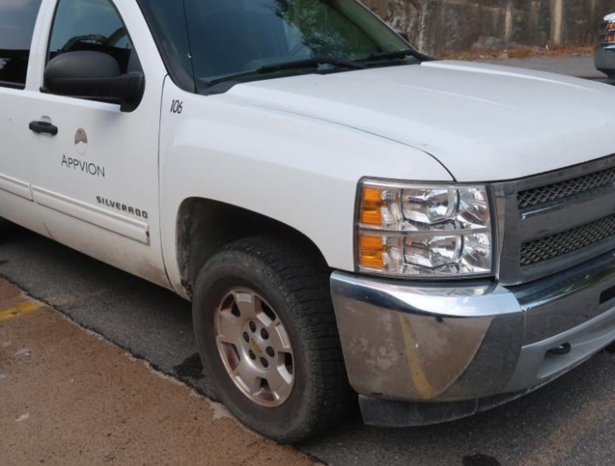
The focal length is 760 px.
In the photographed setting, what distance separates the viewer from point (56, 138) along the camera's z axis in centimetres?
410

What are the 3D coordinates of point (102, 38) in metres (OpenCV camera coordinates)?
(-1.06, -1.01, 3.93)

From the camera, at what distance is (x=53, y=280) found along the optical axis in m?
5.18

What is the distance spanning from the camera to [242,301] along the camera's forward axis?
3133mm

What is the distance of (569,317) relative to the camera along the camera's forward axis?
2.71m

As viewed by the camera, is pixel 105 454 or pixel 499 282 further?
pixel 105 454

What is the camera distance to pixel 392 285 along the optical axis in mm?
2574

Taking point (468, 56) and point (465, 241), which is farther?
point (468, 56)

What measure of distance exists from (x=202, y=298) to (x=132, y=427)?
0.65 m

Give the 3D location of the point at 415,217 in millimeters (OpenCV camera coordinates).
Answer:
(360, -51, 2551)

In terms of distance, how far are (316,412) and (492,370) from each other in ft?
2.37

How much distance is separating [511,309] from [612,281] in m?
0.63

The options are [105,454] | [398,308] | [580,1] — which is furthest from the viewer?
[580,1]

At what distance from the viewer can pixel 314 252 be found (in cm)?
297

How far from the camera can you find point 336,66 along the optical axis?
152 inches

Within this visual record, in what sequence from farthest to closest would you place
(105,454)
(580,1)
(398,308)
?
(580,1) → (105,454) → (398,308)

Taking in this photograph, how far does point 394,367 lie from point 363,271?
1.14 ft

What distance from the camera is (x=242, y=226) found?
3.45 metres

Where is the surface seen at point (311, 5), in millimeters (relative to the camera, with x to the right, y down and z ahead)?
(22, -1276, 4287)

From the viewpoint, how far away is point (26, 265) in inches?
217

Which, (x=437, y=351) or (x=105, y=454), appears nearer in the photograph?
(x=437, y=351)

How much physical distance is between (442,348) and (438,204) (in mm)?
476

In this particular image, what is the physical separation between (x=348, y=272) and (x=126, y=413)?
142 centimetres
